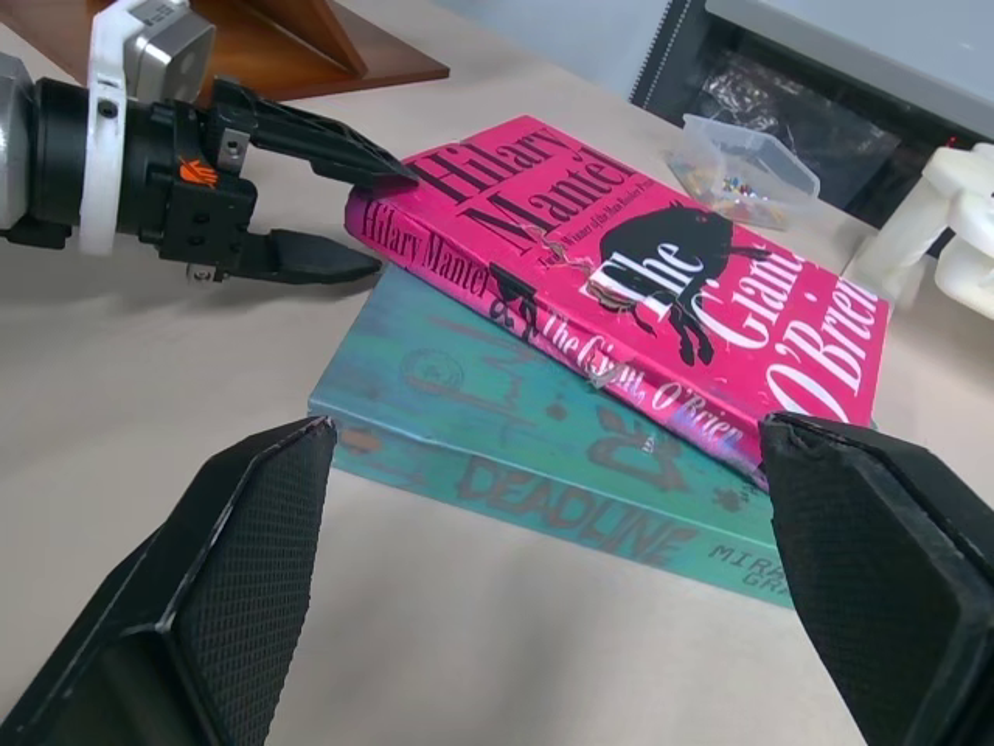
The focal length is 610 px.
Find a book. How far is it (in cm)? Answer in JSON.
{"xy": [454, 412], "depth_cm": 22.1}
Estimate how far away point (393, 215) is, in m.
0.270
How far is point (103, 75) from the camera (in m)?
0.200
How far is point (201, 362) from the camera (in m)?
0.248
